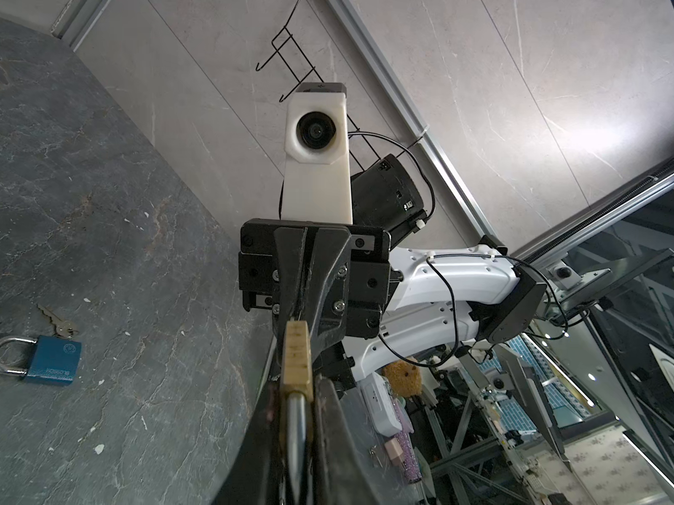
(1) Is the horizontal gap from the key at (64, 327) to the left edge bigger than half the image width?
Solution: no
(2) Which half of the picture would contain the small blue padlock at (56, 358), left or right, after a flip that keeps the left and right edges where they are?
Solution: left
